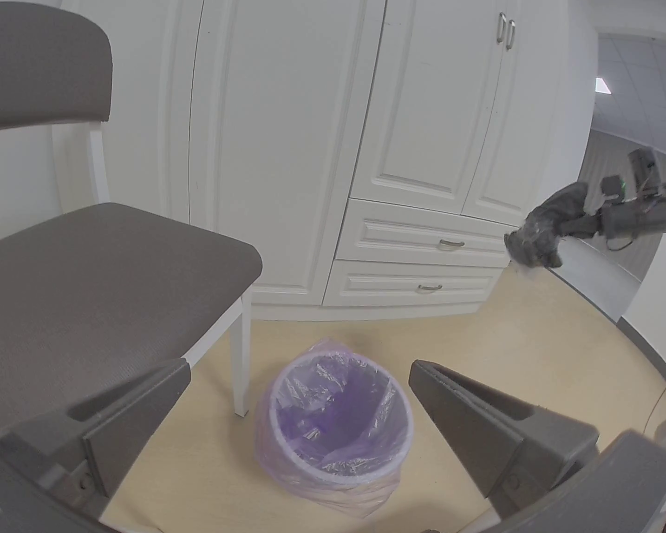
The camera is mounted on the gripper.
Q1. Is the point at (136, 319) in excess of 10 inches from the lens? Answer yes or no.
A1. No.

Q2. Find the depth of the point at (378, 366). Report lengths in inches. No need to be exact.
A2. Roughly 17 inches.

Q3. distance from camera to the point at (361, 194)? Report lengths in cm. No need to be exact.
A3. Roughly 61 centimetres.

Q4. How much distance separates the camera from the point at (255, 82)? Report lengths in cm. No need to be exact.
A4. Roughly 40 centimetres.

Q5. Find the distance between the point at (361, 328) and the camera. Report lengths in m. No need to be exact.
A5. Roughly 0.86 metres.

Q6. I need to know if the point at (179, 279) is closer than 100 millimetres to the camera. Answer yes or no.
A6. No.

